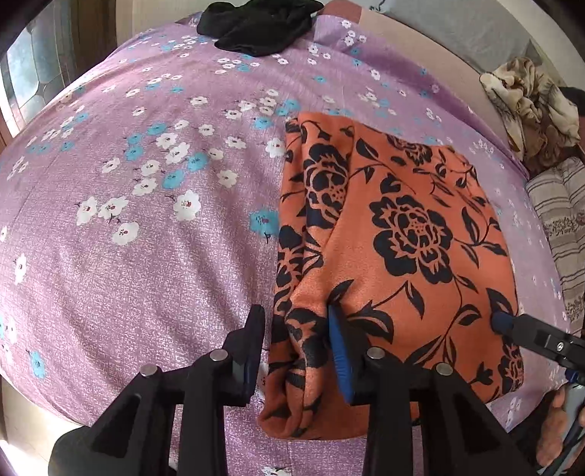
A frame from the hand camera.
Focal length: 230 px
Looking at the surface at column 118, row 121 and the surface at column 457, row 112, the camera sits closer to the surface at column 118, row 121.
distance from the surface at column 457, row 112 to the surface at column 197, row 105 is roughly 24.5 inches
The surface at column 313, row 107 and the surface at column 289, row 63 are 7.7 inches apart.
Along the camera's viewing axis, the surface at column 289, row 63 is 14.7 inches out.
